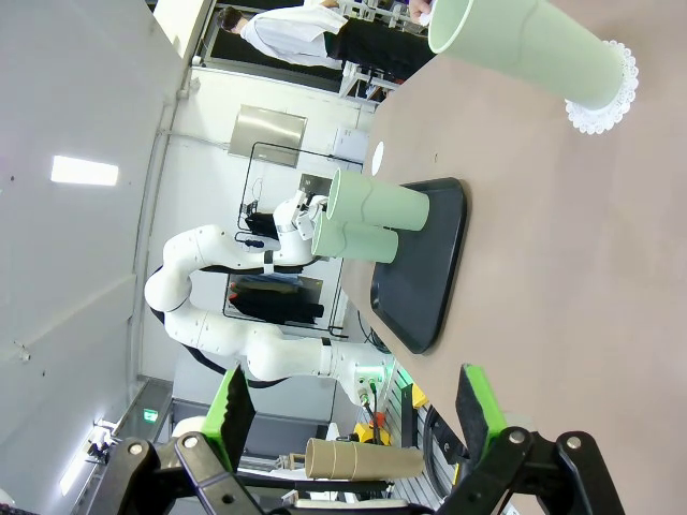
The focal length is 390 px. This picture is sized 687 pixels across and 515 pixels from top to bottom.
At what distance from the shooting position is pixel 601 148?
0.275 m

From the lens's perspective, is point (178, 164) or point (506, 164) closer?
point (506, 164)

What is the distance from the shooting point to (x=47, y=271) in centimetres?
216.1

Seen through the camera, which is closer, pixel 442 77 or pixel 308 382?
pixel 442 77

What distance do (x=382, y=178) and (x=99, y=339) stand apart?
335.8 centimetres

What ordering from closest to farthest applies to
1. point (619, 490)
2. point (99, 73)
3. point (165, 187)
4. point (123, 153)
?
point (619, 490) → point (99, 73) → point (123, 153) → point (165, 187)

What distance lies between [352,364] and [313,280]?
3400 mm

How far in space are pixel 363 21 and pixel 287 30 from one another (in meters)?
0.493

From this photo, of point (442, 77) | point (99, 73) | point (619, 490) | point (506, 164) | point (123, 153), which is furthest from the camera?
point (123, 153)

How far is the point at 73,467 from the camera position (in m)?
2.441

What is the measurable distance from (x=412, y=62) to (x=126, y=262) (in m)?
3.279

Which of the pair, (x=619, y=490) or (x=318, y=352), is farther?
(x=318, y=352)

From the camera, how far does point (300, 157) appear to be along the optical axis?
4.269 meters

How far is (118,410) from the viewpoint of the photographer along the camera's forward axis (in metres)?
3.700

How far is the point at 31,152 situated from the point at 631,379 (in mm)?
2706

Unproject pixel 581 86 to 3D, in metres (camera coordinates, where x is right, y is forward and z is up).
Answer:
(0.190, 0.255, 0.149)

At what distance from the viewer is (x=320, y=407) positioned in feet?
15.016

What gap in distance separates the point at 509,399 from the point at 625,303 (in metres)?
0.163

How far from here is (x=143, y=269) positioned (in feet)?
13.144

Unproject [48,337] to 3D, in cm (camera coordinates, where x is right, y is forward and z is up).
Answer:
(-218.5, 221.1, -50.0)

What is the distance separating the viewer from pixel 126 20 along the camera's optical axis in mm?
2283

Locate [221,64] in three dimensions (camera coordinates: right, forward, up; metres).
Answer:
(-1.527, 4.064, 2.442)

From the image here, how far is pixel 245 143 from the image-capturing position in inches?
164.04
